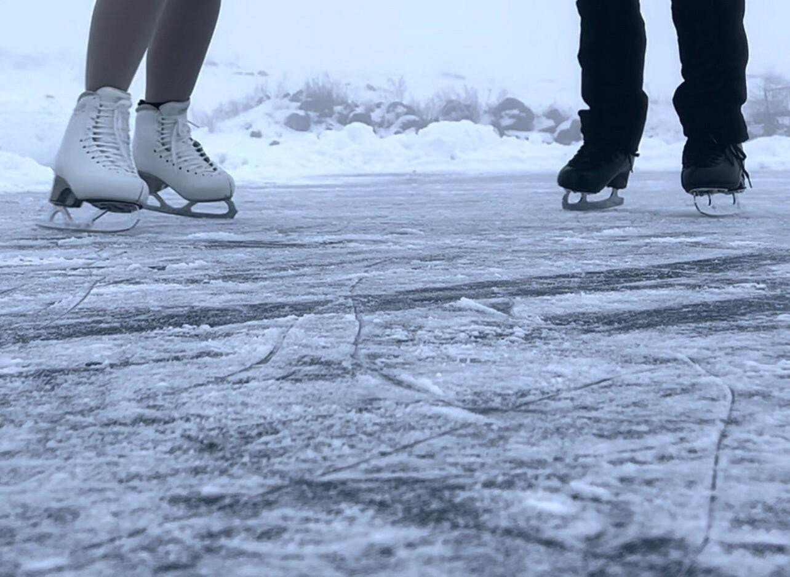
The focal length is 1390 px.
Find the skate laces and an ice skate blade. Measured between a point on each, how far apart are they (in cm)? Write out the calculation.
Skate laces: pixel (111, 138), depth ≈ 260.7 cm
Ice skate blade: pixel (89, 219), depth ≈ 285.1 cm
Gap across the image ≈ 16.8 cm
Depth gap = 285.1 − 260.7 = 24.4 cm
Distance = √(gap across the image² + depth gap²) = √(16.8² + 24.4²) = 29.6 cm
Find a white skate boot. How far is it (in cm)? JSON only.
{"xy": [97, 169], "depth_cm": 254.0}
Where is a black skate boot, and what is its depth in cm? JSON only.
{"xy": [714, 176], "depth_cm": 292.6}
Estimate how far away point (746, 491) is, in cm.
129.9
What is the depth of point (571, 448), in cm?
135.7
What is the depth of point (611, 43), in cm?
321.0
